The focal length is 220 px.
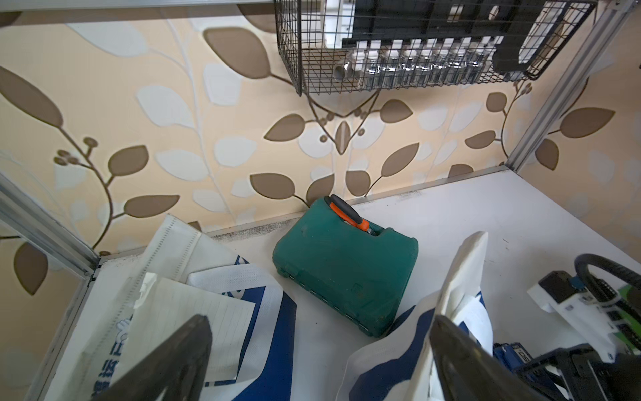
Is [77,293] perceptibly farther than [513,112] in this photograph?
No

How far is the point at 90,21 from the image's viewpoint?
285 mm

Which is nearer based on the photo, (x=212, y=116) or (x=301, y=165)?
(x=212, y=116)

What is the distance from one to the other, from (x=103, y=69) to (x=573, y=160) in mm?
1032

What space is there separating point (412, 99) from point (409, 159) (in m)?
0.154

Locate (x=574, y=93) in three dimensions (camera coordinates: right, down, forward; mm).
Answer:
(643, -253, 564)

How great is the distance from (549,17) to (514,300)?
421 mm

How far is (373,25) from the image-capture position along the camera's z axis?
229 millimetres

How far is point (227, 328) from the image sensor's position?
0.234m

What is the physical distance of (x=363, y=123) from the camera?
48.6 cm

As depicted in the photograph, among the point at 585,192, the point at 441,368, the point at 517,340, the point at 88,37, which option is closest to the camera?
the point at 441,368

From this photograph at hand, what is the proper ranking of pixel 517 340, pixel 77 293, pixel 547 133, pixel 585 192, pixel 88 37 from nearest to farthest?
pixel 88 37 < pixel 517 340 < pixel 77 293 < pixel 585 192 < pixel 547 133

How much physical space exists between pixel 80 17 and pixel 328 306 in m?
0.526

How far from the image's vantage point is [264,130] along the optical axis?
0.435m

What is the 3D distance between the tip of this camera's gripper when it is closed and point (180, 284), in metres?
0.155

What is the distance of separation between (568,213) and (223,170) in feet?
2.770

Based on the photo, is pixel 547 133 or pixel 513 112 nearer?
pixel 513 112

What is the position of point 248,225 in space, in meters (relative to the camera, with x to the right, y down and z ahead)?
(-0.177, 0.058, 0.553)

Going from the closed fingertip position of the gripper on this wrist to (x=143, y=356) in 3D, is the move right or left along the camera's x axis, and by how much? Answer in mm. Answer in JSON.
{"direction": "left", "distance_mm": 128}

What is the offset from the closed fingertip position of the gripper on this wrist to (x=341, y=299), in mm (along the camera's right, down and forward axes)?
(35, 104, 277)

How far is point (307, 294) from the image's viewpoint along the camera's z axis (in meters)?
0.429

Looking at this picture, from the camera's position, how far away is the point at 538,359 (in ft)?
1.031

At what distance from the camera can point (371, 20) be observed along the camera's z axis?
0.741ft

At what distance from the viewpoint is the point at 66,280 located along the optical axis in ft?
1.401

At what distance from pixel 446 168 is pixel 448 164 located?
1.3 cm

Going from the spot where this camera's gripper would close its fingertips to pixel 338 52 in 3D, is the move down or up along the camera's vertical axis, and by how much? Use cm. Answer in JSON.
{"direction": "up", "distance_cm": 20.6}

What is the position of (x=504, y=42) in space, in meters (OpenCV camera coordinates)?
(0.235, -0.187, 0.284)
